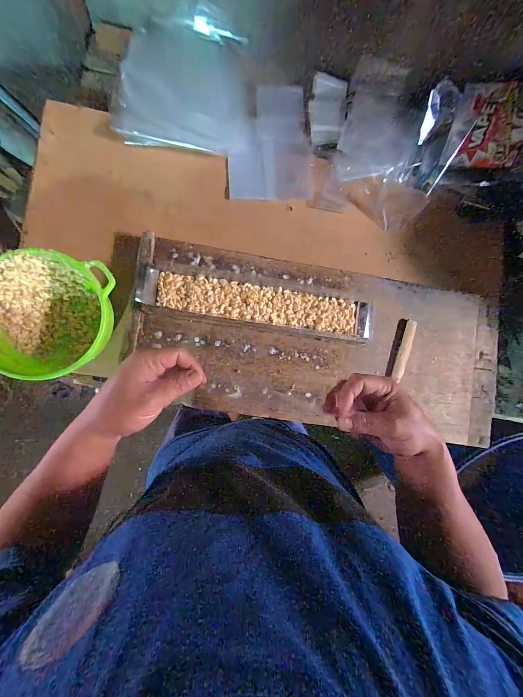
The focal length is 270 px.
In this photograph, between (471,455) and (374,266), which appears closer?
(374,266)

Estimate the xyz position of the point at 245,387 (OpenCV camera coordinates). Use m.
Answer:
(-0.031, 0.076, 0.528)

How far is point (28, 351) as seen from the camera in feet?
1.622

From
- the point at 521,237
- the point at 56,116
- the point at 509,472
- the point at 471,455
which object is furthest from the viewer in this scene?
the point at 509,472

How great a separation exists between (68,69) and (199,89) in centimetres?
26.9

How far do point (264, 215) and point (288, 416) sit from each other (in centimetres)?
42.1

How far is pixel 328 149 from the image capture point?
1.962 ft

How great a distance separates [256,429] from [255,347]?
164 mm

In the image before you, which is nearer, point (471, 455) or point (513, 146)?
point (513, 146)

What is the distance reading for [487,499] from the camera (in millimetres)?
1367

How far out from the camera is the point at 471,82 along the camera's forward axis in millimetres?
509

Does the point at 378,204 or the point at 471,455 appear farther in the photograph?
the point at 471,455

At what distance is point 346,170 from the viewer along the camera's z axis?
23.68 inches

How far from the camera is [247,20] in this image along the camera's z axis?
0.547 m

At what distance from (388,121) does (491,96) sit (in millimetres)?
175

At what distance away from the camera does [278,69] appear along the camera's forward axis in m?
0.587

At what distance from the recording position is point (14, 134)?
875mm

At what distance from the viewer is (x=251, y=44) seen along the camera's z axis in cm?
57.0

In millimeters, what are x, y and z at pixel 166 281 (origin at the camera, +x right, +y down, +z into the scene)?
(-172, -122, 493)

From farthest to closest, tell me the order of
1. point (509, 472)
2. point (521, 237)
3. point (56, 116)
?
point (509, 472) > point (521, 237) > point (56, 116)

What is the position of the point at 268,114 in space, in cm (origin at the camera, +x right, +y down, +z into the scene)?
(1.5, -51.2, 59.4)

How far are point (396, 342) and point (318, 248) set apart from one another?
26.2cm

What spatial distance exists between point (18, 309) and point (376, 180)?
2.475 feet
